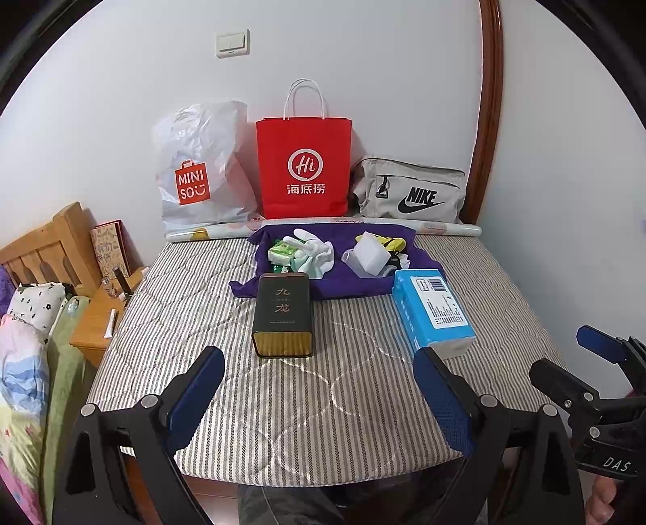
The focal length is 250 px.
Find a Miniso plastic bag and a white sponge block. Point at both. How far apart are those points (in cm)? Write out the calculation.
Miniso plastic bag: pixel (202, 185), depth ≈ 49.9 cm
White sponge block: pixel (371, 254), depth ≈ 45.2 cm
Offset across the image ≈ 40.3 cm
Depth offset = 49.9 - 45.2 = 4.7 cm
Straight-line distance = √(offset across the image² + depth offset²) = √(40.3² + 4.7²) = 40.6 cm
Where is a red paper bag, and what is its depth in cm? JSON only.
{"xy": [303, 154], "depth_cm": 54.2}
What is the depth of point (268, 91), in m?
0.512
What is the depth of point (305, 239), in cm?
50.7
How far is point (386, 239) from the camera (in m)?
0.540
